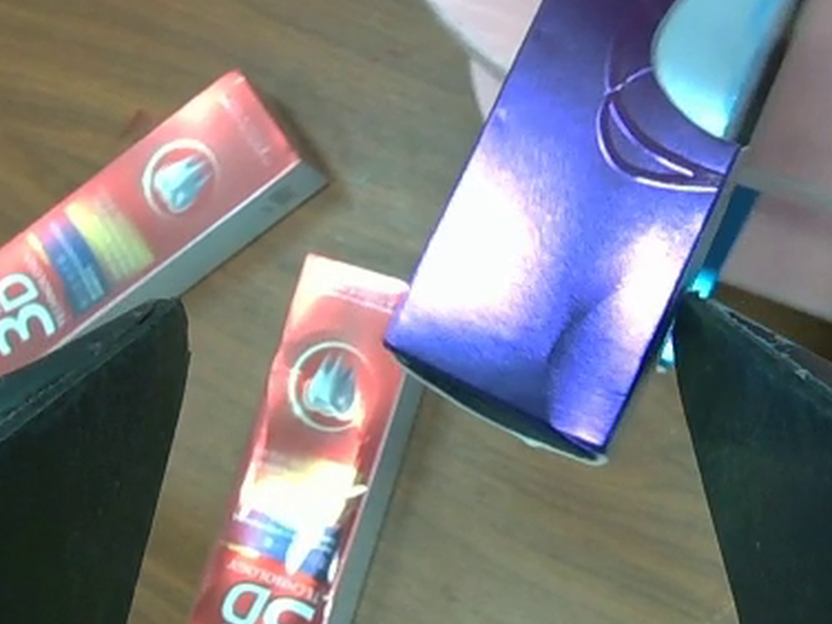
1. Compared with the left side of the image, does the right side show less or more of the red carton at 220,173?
Less
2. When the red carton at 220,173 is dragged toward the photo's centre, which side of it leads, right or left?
Right
